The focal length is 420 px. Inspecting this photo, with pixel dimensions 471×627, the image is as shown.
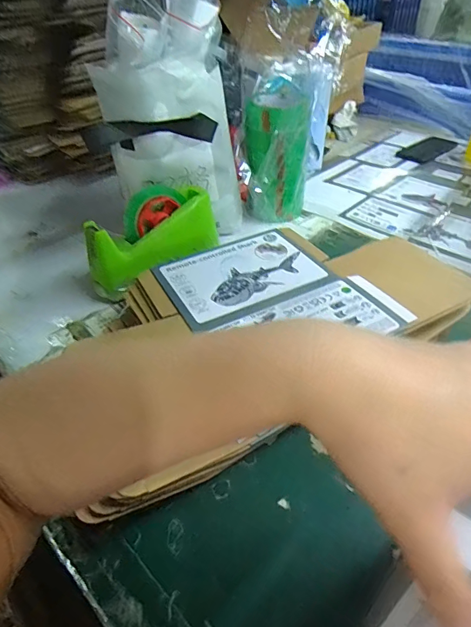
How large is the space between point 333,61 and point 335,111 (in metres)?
0.537

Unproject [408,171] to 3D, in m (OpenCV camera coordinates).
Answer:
(0.382, -0.314, 0.926)

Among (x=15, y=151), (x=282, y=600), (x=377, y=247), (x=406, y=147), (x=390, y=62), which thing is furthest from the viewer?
(x=390, y=62)

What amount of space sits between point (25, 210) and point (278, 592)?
0.775 metres

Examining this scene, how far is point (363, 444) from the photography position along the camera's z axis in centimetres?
14.9

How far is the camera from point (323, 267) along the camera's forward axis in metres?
0.535

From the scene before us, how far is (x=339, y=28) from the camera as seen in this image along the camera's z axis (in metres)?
0.611

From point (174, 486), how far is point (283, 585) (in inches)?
4.44

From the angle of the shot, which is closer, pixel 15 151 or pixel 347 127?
pixel 15 151

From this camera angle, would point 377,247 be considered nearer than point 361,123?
Yes

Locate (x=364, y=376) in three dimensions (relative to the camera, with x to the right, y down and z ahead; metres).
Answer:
(0.046, 0.023, 0.150)

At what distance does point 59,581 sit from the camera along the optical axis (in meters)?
0.455

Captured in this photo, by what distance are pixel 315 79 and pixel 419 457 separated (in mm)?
597

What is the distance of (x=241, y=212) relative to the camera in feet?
2.459

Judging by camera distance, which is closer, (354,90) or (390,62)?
(354,90)

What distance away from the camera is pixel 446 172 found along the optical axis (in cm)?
91.3

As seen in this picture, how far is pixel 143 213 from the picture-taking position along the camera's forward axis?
594 millimetres

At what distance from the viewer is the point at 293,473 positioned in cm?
39.0

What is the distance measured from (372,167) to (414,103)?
1.131 ft

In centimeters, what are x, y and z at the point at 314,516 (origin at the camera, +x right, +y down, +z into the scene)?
(6.8, 17.5, 36.1)

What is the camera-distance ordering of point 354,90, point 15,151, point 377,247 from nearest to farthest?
point 377,247
point 15,151
point 354,90

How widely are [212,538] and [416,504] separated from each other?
10.13 inches

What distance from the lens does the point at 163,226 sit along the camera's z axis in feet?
1.984
